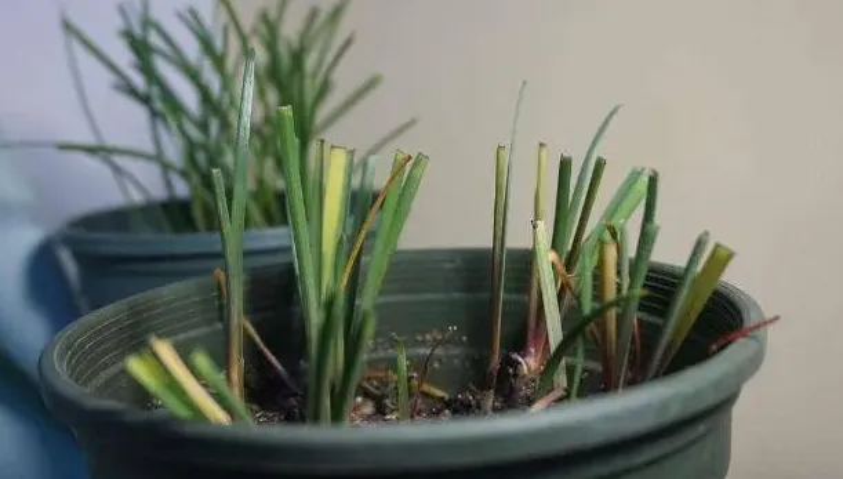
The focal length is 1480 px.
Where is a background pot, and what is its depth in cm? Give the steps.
Pixel: (153, 251)
Endpoints: (71, 254), (352, 202)
Span in the image = sqrt((352 - 71)**2 + (254 - 202)**2) = 286 px
True span ~ 14.8 cm
Distance = focal length * true span / span in the image = 1480 * 14.8 / 286 = 76.6 cm
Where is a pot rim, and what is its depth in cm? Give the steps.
Pixel: (449, 435)
Endpoints: (51, 407), (736, 396)
Span in the image = sqrt((736 - 51)**2 + (407 - 396)**2) = 685 px
True span ~ 20.5 cm
Distance = focal length * true span / span in the image = 1480 * 20.5 / 685 = 44.3 cm
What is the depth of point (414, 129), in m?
0.93
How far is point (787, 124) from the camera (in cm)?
81.0
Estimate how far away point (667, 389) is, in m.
0.46
